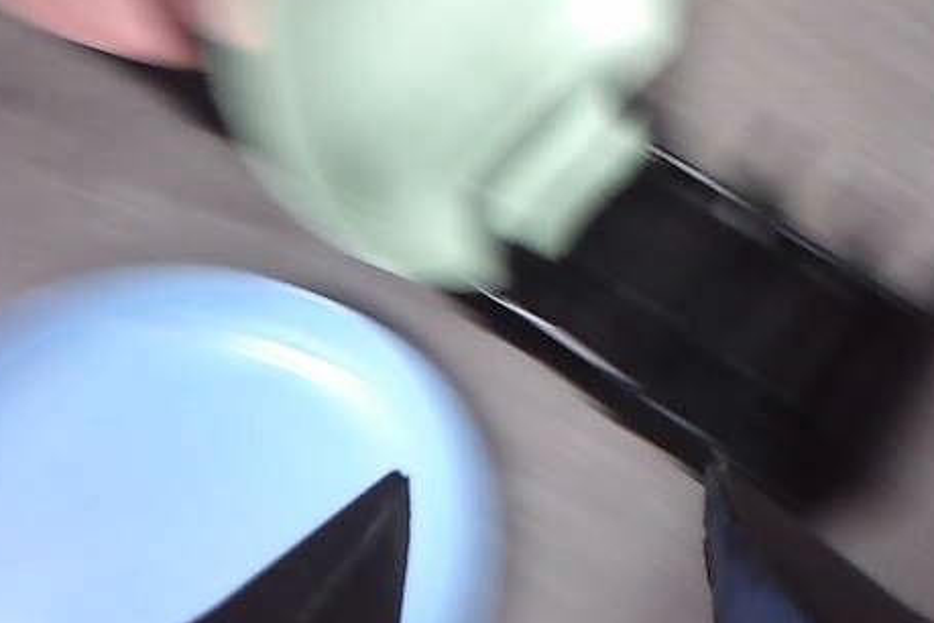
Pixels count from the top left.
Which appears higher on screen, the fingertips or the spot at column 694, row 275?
The spot at column 694, row 275
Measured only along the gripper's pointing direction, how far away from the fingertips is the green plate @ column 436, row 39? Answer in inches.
Roughly 10.0 inches
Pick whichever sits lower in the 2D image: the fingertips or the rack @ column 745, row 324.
The fingertips
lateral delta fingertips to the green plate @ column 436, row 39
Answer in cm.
4.5 centimeters left
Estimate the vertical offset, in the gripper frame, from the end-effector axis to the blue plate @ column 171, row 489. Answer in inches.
4.4 inches down
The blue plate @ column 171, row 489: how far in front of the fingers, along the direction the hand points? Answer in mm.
Roughly 168 millimeters
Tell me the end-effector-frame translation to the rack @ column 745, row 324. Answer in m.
0.075 meters right, 0.076 meters down, 0.228 meters forward
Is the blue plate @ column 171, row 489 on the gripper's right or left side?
Left
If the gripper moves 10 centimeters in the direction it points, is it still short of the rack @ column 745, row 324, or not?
Yes
